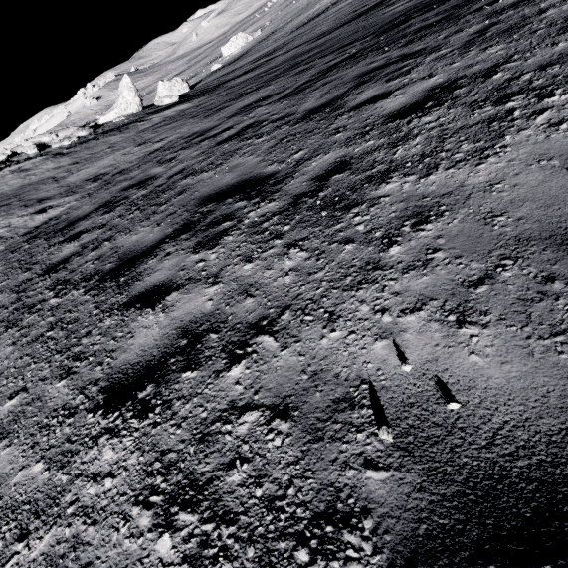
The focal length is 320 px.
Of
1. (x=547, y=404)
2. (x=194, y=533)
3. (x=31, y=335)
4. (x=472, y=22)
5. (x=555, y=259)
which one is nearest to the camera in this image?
(x=547, y=404)

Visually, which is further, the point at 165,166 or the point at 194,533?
the point at 165,166

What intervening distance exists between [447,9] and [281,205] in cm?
831

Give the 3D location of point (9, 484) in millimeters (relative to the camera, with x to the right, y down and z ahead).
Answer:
(-1839, 1340, 2107)

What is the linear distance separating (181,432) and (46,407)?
149 centimetres

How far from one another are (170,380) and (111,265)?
268cm

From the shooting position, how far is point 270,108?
7.19 m

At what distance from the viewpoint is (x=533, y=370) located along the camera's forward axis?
1379 millimetres

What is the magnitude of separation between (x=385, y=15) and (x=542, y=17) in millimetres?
11872

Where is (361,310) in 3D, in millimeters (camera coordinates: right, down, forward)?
(464, 158, 1948)

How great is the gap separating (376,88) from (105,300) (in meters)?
4.99

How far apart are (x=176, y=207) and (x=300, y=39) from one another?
91.5 feet

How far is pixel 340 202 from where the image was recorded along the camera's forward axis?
2.93 m

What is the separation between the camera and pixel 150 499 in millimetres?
1648

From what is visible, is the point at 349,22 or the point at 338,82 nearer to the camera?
the point at 338,82

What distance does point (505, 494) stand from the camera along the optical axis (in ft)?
3.79

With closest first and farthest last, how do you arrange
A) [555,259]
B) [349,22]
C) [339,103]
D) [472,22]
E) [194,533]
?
[194,533] < [555,259] < [339,103] < [472,22] < [349,22]

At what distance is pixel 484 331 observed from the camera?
1.57 meters

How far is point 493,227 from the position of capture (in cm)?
200

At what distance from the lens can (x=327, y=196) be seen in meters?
3.11

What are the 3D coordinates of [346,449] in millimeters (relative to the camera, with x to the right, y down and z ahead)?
(274, 728, 1455)

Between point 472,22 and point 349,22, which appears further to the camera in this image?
point 349,22

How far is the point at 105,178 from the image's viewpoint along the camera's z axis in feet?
30.4
